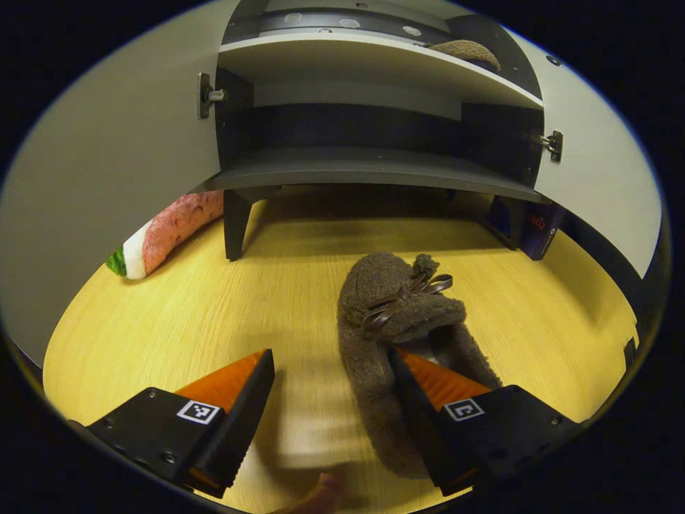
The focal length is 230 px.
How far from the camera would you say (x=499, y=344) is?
175 mm

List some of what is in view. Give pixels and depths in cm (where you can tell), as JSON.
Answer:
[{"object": "open shoe cabinet", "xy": [370, 168], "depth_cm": 22.7}, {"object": "fuzzy brown slipper", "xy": [396, 336]}]

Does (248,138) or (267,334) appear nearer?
(267,334)

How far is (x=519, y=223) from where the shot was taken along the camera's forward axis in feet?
0.911

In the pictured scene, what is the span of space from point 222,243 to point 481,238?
0.419 meters

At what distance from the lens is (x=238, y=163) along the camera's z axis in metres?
0.249

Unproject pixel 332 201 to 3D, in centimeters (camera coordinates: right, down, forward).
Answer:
(-1.8, -12.2, 42.9)

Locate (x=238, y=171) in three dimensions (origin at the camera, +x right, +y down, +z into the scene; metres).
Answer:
(-0.109, -0.104, 0.209)

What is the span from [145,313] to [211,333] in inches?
4.11

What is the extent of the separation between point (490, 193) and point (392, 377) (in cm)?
25.6

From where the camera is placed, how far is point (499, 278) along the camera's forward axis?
0.261 meters

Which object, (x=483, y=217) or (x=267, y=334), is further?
(x=483, y=217)

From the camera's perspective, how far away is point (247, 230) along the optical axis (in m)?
0.328

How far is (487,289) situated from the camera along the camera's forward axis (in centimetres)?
24.3

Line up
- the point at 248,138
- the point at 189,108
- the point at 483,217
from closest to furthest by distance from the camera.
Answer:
the point at 189,108, the point at 248,138, the point at 483,217

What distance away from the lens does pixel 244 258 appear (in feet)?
0.900

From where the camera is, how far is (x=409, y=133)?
407 millimetres

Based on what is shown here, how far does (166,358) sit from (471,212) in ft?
1.867
